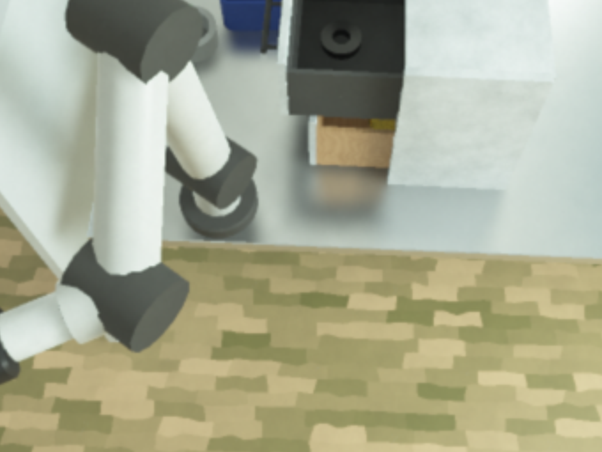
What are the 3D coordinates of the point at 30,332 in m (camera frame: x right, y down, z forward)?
(-0.312, 0.122, 0.986)

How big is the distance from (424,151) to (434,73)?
225 mm

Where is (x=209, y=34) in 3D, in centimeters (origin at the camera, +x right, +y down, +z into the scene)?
(-17.5, -36.7, 157.9)

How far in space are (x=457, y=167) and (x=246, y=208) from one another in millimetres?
372

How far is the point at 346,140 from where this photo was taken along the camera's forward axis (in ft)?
4.64

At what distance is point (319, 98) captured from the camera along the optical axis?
4.247ft

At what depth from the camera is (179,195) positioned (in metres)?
1.46

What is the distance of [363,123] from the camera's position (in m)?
1.53

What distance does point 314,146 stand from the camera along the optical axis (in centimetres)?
143.4

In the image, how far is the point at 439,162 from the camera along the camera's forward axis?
140.9 centimetres

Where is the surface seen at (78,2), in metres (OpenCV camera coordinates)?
(-0.243, -0.244, 0.902)

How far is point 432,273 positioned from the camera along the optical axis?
2.11 m

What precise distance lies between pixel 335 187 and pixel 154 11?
67.2 centimetres

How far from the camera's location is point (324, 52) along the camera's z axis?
54.68 inches

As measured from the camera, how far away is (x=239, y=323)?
207.2 cm
